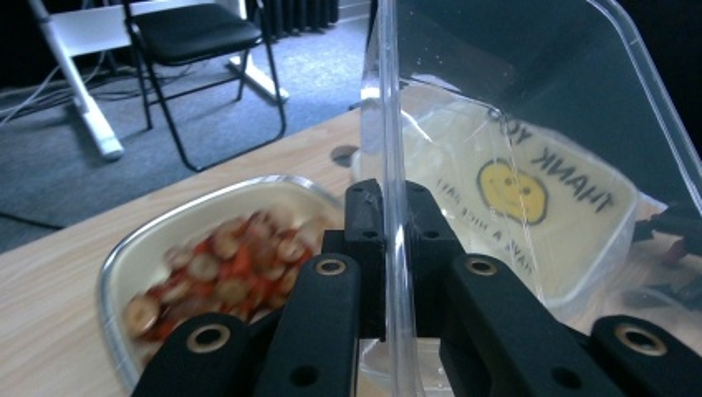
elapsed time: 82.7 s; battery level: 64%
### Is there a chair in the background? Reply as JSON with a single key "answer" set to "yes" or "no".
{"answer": "yes"}

### What's the camera's distance to the spot at pixel <199, 267> in cm? Format: JSON
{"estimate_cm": 18.8}

### How far is the surface at <507, 334> located from the spot at pixel <199, 267> in cm? Format: JSON
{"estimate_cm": 16.9}

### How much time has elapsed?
82.7 s

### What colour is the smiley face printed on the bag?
Yellow

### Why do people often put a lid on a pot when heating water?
A lid traps heat and steam, so the water boils faster and uses less energy.

### I need to know which of the surface at <45, 280> and the surface at <290, 182> is farther from the camera. Format: JSON
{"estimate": "surface at <45, 280>"}

### please estimate depth for the surface at <257, 192>
Use cm. Format: JSON
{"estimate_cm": 24.8}

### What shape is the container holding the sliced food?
It is roughly rectangular with rounded corners.

